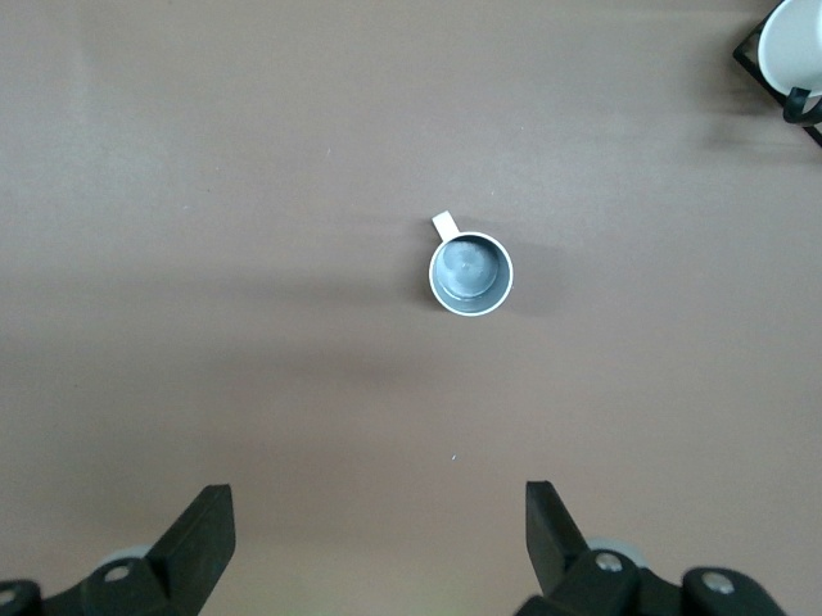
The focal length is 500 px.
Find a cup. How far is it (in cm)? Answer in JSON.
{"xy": [472, 270], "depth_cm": 58.2}
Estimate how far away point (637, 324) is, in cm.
58.8
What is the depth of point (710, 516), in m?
0.62
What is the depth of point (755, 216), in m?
0.56
